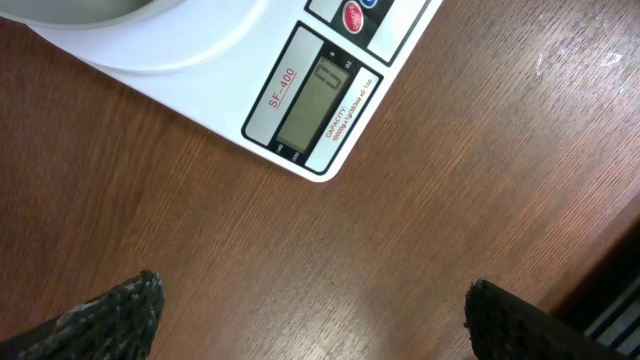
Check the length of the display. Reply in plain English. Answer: Somewhere around 52mm.
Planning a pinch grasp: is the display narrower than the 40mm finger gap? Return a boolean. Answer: True
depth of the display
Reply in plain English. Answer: Looks like 179mm.
